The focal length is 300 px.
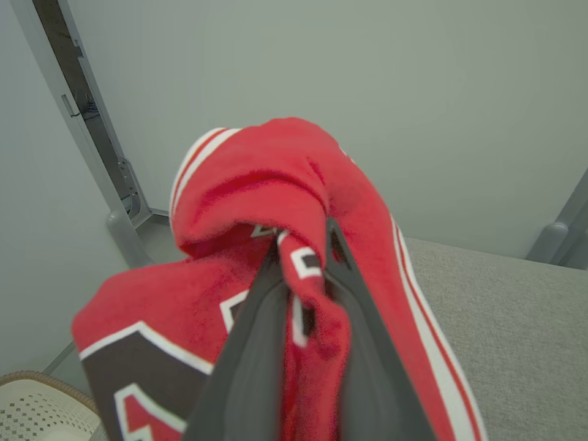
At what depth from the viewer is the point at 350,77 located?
0.486 m

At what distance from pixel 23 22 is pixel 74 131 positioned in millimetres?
152

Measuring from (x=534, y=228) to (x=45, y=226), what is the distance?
836mm

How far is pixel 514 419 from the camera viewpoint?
0.612 feet

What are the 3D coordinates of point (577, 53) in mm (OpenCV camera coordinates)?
(383, -225, 370)

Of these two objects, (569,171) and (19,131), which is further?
(569,171)

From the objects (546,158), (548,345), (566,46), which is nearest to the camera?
(548,345)

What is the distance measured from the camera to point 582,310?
0.249 meters

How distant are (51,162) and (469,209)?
0.709 meters

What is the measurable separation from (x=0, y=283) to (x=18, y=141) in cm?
20.0

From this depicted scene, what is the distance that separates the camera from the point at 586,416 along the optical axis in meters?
0.183

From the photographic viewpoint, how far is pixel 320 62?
486 mm

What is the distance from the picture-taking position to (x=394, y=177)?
0.571m

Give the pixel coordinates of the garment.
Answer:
[250,183]

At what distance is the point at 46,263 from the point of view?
18.36 inches

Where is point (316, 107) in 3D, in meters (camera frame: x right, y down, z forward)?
(0.041, -0.207, 0.536)

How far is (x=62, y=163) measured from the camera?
452 mm

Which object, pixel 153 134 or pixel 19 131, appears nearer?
pixel 19 131
